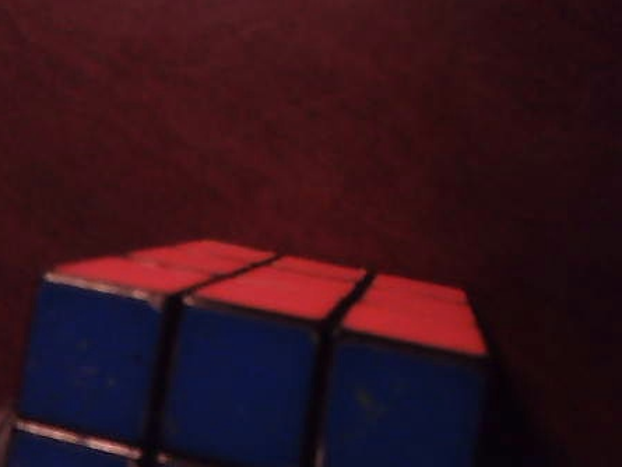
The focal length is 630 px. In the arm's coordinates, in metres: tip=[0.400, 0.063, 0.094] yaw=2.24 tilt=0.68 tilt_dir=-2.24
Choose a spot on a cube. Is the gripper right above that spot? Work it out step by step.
Cube: pixel (406, 382)
Where the gripper would land: (247, 410)
Gap right in the image: about 0.024 m
Gap up in the image: about 0.010 m
Image right, in the arm's axes = (cos(yaw), sin(yaw)) = (cos(2.24), sin(2.24)) = (-0.620, 0.784)
Image up, in the arm's axes = (-sin(yaw), cos(yaw)) = (-0.784, -0.620)
Move = gap right * image right + gap up * image up = 0.024 * (-0.620, 0.784) + 0.010 * (-0.784, -0.620) = (-0.023, 0.013) m
Target = tip + move = (0.400, 0.063) + (-0.023, 0.013) = (0.377, 0.076) m
Length of the move = sqrt((-0.023)^2 + 0.013^2) = 0.026 m
Lined up (within 0.02 m)? 0.026 >= 0.02, so no
